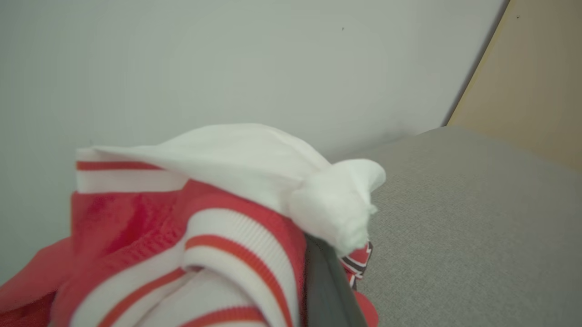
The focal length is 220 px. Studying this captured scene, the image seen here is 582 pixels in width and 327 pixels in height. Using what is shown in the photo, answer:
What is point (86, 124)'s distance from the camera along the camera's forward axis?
239 mm

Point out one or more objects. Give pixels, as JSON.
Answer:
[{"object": "clothing", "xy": [218, 218]}, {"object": "seat", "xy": [477, 227]}]

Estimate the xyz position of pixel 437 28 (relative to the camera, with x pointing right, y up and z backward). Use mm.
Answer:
(334, 343, -471)

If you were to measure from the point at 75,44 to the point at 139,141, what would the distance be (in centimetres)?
11.6

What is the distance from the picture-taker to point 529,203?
303mm

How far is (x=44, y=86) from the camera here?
0.202 meters

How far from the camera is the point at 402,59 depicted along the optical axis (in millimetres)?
467

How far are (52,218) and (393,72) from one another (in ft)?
2.107

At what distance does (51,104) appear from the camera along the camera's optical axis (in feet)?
0.696

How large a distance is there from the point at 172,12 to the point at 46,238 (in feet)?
1.088

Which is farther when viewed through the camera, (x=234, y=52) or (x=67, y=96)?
(x=234, y=52)

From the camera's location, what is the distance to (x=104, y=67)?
8.70 inches

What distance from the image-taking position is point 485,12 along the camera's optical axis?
0.574 meters

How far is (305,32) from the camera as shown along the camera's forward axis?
31.8 cm

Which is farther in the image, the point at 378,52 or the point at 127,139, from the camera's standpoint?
the point at 378,52

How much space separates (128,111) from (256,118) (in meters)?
0.171

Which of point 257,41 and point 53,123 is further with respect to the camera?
point 257,41

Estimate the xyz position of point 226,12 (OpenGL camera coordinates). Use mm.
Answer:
(-73, 198, -252)
